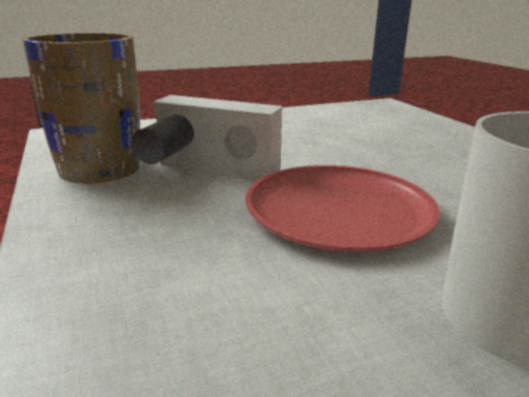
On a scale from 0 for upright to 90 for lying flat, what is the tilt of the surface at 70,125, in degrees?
3
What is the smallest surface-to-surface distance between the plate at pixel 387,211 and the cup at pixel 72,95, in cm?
11.7
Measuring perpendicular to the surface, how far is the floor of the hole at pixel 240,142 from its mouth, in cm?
1.1
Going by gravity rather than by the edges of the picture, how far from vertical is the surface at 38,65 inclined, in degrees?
1
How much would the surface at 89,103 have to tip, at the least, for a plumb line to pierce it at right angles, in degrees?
89
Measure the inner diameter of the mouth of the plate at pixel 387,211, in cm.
13.4
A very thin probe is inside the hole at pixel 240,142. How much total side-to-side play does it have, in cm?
3.1
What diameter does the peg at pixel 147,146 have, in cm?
3.1
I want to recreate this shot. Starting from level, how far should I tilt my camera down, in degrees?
25
